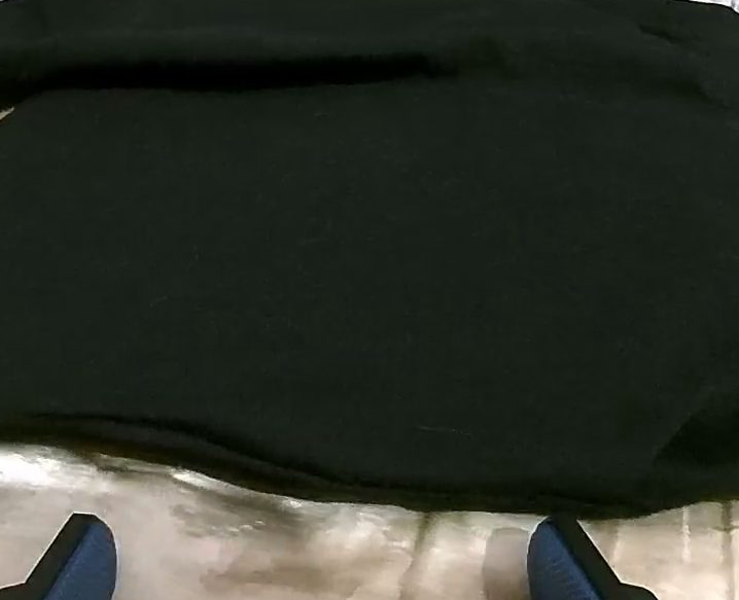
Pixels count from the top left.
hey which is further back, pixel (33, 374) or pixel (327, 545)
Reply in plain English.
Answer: As for pixel (33, 374) and pixel (327, 545), the farther away is pixel (33, 374).
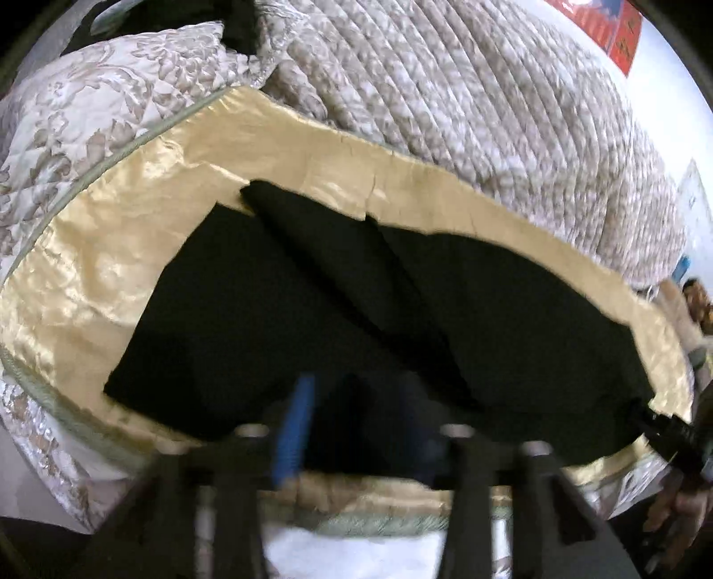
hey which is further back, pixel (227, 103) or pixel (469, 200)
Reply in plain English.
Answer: As for pixel (227, 103) and pixel (469, 200), the farther away is pixel (469, 200).
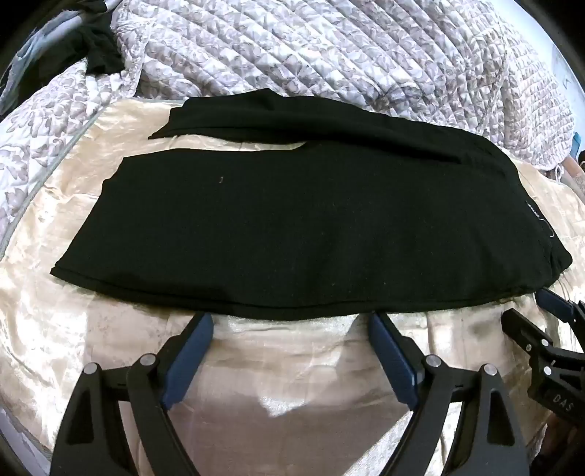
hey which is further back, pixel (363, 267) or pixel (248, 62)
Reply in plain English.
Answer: As for pixel (363, 267) and pixel (248, 62), the farther away is pixel (248, 62).
